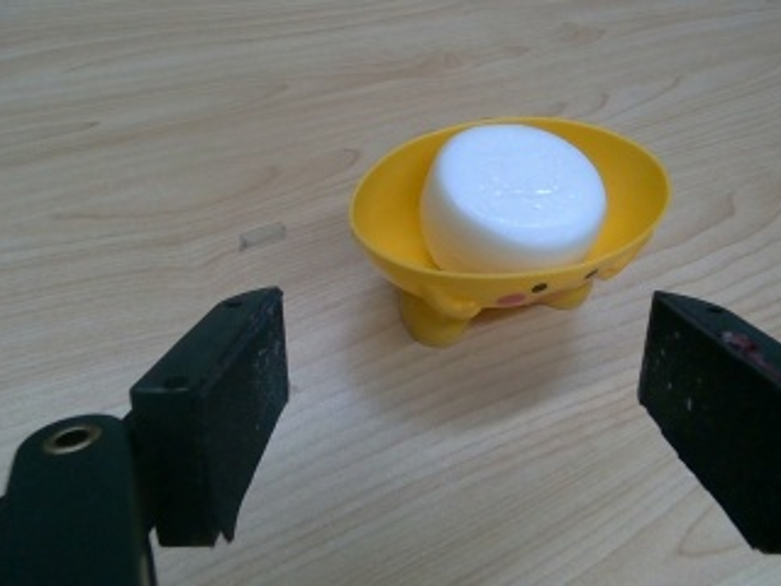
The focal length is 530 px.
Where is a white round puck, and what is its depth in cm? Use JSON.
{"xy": [513, 194], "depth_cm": 18.1}
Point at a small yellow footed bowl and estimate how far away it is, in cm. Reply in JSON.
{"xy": [628, 203], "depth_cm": 21.3}
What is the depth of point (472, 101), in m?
0.31
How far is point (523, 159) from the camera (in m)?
0.19
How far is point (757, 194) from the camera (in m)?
0.29
